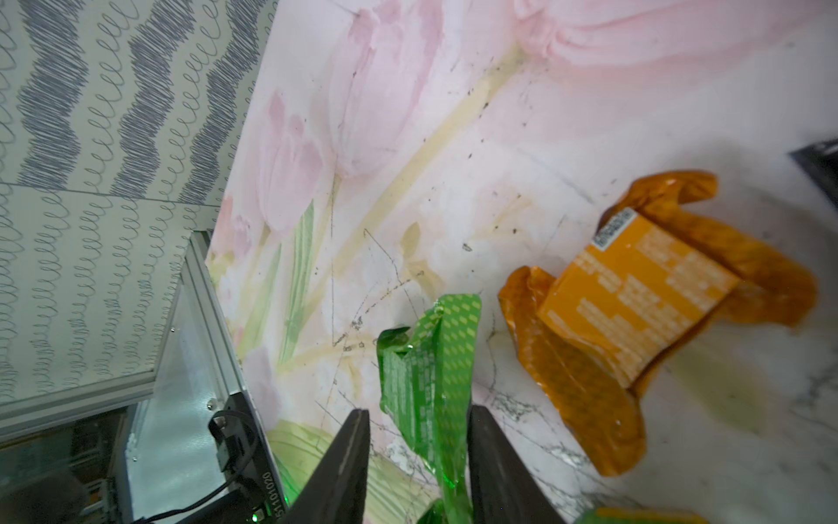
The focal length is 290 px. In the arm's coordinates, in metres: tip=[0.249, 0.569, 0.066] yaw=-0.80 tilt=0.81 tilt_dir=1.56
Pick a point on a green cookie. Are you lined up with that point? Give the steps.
Green cookie: at (431, 362)
Where the gripper would land, going straight down: (478, 384)
Error right in the picture ≈ -0.006 m
Error up in the picture ≈ 0.014 m
Picture right, in the arm's axes = (cos(yaw), sin(yaw)) = (cos(-0.80), sin(-0.80)) = (0.697, -0.717)
Picture up, in the arm's axes = (-sin(yaw), cos(yaw)) = (0.717, 0.697)
Move = error right · picture right + error up · picture up = -0.006 · (0.697, -0.717) + 0.014 · (0.717, 0.697) = (0.006, 0.014) m
Target = tip + move = (0.249, 0.569) + (0.006, 0.014) = (0.255, 0.583) m
Distance to move = √(0.006² + 0.014²) = 0.015 m
Lined up (within 0.02 m)? 0.015 < 0.02, so yes
